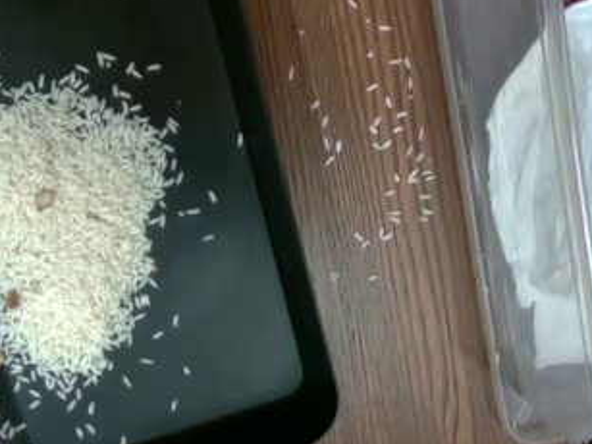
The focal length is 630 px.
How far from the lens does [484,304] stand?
0.358 meters

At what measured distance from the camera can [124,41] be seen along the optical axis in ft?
0.999

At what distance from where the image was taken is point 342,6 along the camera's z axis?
1.066ft

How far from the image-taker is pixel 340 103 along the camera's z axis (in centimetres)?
33.1

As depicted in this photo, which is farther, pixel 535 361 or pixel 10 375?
pixel 535 361

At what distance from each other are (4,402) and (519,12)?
33.7 centimetres

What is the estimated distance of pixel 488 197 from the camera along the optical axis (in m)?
0.345

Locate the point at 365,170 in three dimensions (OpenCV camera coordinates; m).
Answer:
(0.037, -0.027, 0.338)

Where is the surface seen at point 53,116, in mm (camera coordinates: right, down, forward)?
(-118, -51, 301)

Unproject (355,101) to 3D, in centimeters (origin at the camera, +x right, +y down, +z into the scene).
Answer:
(3.1, -6.3, 33.2)

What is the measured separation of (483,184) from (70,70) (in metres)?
0.221

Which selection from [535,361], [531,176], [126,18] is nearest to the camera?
[126,18]

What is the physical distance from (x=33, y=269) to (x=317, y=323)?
150mm

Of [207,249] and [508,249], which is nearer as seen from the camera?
[207,249]

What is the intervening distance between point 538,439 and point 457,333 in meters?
0.085

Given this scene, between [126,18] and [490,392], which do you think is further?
[490,392]

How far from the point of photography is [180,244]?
1.056 ft

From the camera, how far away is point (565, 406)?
1.212 ft

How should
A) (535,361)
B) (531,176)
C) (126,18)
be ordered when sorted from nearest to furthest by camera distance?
(126,18) < (531,176) < (535,361)

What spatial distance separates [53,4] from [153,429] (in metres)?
0.221

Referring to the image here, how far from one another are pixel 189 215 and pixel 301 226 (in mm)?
59

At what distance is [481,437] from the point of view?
0.371 metres

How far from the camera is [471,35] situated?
336 mm
